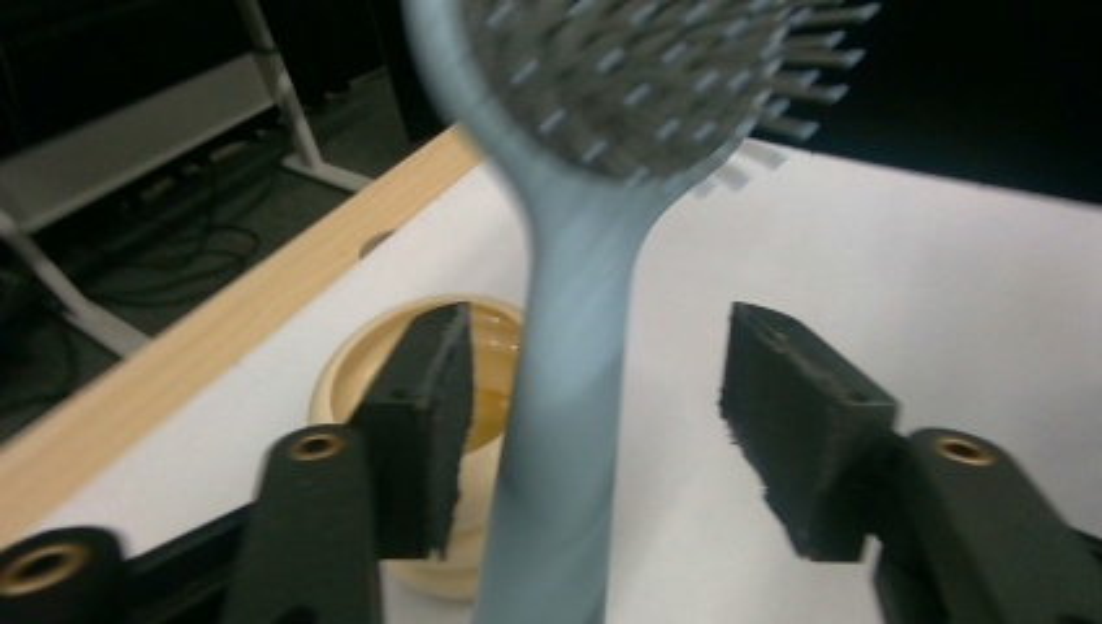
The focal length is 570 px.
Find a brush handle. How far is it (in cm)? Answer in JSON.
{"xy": [544, 565], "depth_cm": 11.6}
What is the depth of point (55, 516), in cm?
29.0
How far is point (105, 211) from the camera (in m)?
1.611
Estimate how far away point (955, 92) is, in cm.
49.4
